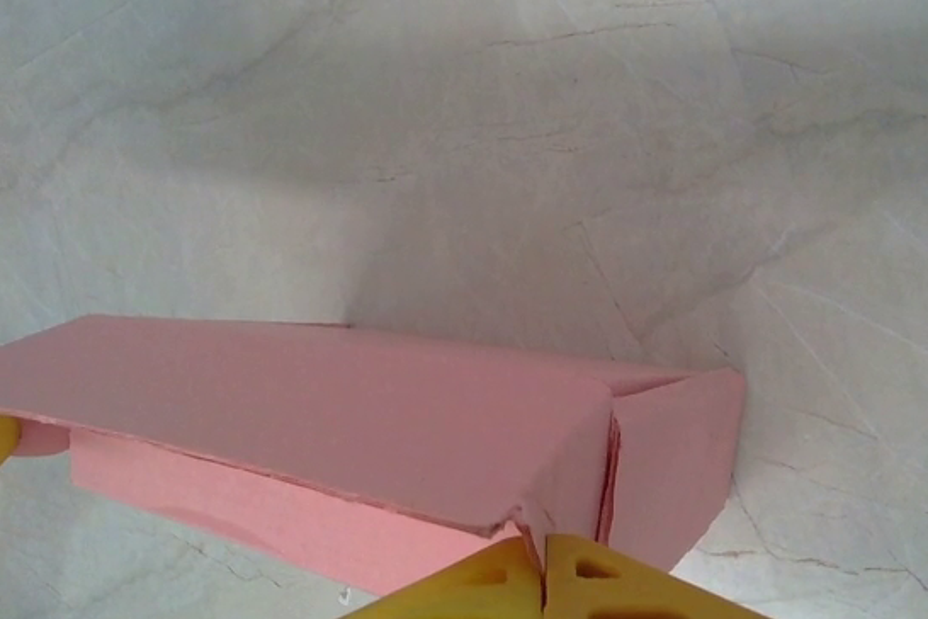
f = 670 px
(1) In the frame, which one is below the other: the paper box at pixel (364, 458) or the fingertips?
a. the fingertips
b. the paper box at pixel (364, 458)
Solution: a
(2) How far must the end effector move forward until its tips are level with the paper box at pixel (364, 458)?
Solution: 1.5 cm
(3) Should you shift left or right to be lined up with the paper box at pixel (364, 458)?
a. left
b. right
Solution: a
